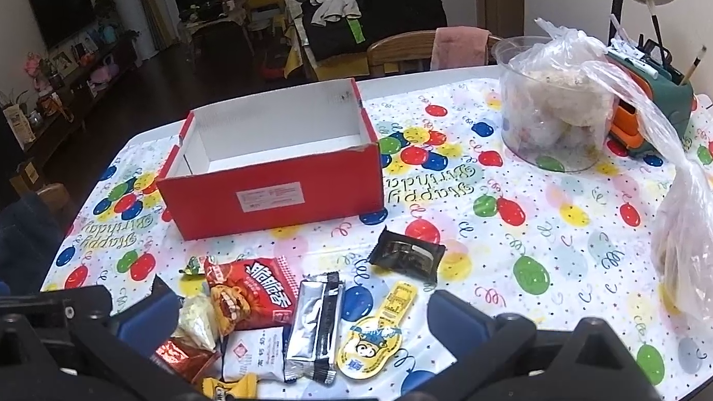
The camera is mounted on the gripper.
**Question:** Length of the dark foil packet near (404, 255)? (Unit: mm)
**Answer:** 76 mm.

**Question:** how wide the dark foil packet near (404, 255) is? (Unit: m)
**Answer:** 0.042 m.

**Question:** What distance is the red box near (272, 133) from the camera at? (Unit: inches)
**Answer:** 25.8 in.

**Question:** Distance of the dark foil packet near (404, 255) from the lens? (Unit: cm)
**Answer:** 41.0 cm.

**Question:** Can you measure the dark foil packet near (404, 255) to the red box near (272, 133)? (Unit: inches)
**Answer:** 13.6 in.

